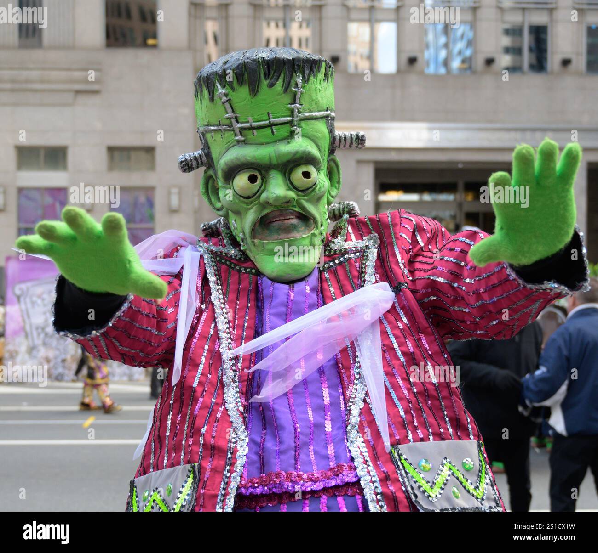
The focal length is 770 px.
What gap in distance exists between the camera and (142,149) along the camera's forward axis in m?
17.9

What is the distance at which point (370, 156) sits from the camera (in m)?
18.2

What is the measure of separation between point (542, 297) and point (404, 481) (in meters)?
0.60

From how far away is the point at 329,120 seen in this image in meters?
2.40

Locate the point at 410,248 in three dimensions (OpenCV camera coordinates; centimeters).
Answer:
(34, -9, 236)

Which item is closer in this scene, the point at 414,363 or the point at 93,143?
the point at 414,363

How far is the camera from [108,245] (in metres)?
1.80

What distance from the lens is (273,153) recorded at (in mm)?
2229

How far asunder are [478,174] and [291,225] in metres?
18.9

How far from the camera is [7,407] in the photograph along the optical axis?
11461 mm

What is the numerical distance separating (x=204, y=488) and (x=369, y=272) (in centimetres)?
80

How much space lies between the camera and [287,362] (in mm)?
2131

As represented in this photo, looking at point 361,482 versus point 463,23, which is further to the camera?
point 463,23

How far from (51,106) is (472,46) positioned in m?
9.98

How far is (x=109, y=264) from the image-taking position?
1833 millimetres

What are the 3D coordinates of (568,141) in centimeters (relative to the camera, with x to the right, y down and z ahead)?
(637, -320, 1823)

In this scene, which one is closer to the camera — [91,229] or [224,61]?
[91,229]

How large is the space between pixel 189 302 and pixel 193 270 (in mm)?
107

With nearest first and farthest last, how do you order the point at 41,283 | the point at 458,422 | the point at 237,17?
the point at 458,422
the point at 41,283
the point at 237,17

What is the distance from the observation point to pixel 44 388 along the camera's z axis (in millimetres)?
14227

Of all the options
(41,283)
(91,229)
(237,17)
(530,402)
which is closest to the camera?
(91,229)

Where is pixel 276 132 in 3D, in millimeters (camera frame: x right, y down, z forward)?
(-65, -420, 2254)

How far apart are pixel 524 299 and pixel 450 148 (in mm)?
17055
